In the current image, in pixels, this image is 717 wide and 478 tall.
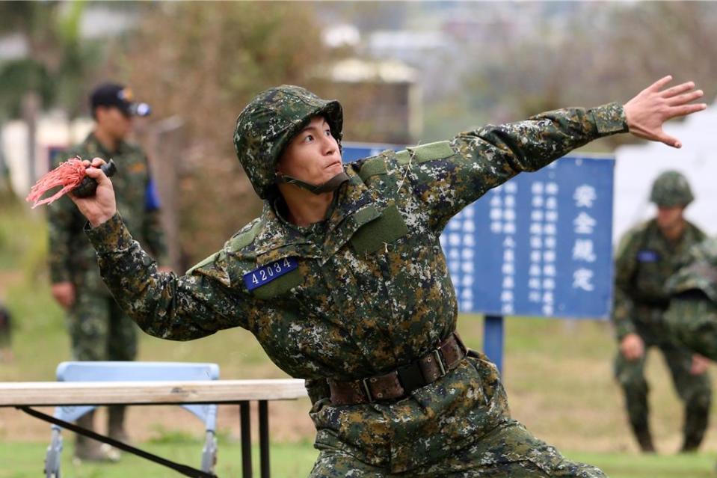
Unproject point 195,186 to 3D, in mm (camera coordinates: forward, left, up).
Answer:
(40008, 2485, 798)

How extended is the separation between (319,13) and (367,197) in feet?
133

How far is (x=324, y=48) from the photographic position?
42.1 meters

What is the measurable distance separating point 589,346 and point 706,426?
18.1m

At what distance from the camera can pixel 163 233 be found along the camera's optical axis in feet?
57.7

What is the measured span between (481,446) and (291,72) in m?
32.7

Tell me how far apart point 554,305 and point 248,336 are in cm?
1974

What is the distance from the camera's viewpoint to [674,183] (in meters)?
20.0

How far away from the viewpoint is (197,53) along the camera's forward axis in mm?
40699

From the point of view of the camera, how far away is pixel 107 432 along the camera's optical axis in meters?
17.4

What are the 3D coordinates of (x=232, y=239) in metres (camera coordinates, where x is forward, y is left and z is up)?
(9.13, 0.44, 0.00)

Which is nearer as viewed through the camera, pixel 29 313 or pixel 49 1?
pixel 29 313

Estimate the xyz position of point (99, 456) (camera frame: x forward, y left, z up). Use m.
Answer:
(16.38, 1.62, -1.36)

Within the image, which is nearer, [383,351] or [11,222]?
[383,351]

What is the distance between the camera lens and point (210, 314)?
29.5ft

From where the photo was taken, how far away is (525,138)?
885cm

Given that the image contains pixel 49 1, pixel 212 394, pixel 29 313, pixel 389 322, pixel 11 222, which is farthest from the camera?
pixel 49 1

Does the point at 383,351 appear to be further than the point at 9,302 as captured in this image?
No

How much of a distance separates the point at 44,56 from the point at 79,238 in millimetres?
62841

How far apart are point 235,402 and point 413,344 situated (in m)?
2.09

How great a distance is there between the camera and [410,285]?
873 centimetres

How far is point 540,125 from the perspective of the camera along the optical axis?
350 inches

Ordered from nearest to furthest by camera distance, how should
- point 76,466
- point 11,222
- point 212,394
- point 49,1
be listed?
point 212,394, point 76,466, point 11,222, point 49,1
